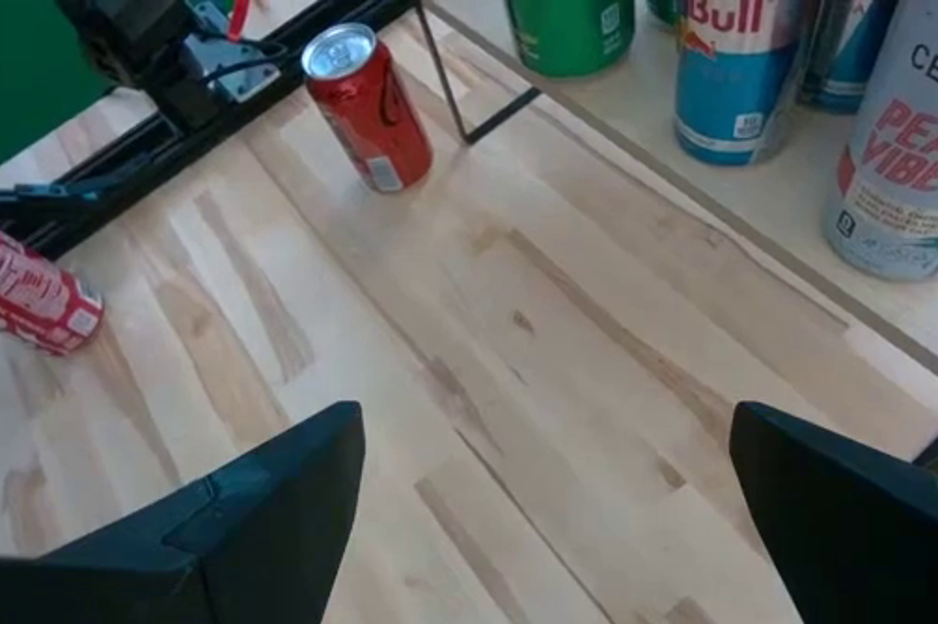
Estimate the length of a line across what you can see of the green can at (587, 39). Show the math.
Actual size: about 5.9 cm
Endpoints: (515, 39), (631, 39)
Apparent size = 631 - 515 = 116 px
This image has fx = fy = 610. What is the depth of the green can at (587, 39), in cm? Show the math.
Distance = focal length * actual size / apparent size = 610 * 5.9 / 116 = 31.0 cm
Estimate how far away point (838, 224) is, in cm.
23.5
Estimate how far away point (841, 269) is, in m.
0.245
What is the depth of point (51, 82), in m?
1.333
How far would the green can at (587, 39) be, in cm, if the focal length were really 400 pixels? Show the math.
Distance = focal length * actual size / apparent size = 400 * 5.9 / 116 = 20.3 cm
